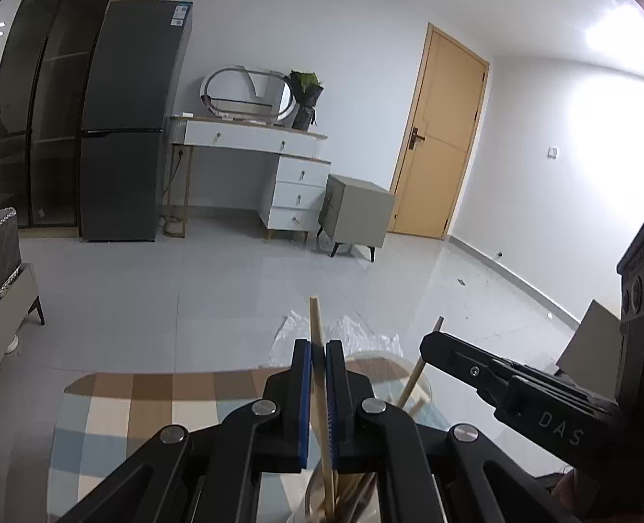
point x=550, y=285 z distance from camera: 1.99 metres
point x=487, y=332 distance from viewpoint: 1.41 metres
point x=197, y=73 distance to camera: 1.58 metres
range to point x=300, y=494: 0.26 metres
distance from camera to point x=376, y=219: 1.83 metres
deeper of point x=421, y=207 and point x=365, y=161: Point x=421, y=207
